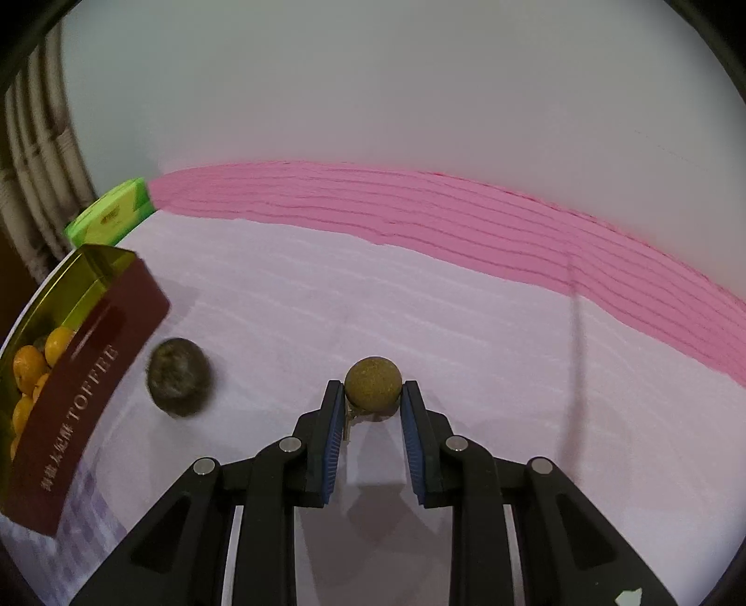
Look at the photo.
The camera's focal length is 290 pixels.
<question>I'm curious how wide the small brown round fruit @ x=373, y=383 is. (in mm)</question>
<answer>Somewhere near 24 mm.</answer>
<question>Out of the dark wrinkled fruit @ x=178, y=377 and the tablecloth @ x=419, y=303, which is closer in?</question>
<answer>the dark wrinkled fruit</answer>
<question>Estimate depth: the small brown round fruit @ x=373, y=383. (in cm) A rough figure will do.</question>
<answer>11 cm or so.</answer>
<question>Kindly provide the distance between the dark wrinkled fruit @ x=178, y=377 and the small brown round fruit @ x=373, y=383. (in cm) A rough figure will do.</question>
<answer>About 10 cm.</answer>
